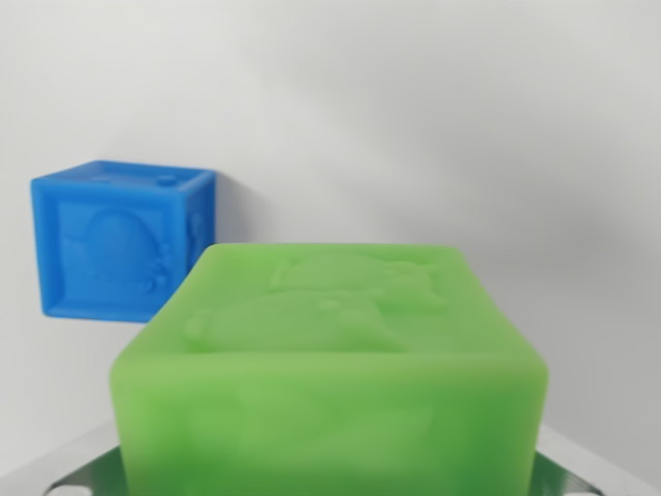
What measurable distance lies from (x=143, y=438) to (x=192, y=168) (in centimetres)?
17.9

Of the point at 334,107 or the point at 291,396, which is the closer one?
the point at 291,396

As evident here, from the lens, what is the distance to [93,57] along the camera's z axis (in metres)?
0.22

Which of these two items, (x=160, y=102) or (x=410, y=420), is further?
(x=160, y=102)

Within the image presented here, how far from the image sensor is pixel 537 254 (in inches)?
9.79

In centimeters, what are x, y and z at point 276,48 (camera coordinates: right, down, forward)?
(-2.6, -8.5, 22.2)

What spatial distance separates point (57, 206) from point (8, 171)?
0.220ft

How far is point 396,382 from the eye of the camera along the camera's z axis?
0.07 m

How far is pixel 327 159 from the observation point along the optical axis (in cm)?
23.5

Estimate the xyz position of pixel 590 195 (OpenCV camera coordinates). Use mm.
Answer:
(115, -25, 241)

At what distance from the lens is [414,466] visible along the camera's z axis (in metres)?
0.07

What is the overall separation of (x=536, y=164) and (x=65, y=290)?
0.20m

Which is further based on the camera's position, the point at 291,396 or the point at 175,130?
the point at 175,130

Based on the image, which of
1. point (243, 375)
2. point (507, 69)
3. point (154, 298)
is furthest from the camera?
point (507, 69)

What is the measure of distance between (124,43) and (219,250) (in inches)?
6.35

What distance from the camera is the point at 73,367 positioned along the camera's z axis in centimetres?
26.3

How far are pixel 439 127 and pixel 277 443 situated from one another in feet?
0.61

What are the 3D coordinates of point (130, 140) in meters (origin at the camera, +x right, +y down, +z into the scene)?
(-0.092, -0.048, 0.233)

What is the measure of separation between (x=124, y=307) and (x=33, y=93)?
105 millimetres

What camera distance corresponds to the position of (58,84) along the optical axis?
226mm

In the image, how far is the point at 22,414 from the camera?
0.27 meters

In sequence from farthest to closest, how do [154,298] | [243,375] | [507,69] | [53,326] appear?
1. [53,326]
2. [507,69]
3. [154,298]
4. [243,375]

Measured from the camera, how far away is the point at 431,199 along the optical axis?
24.1 centimetres
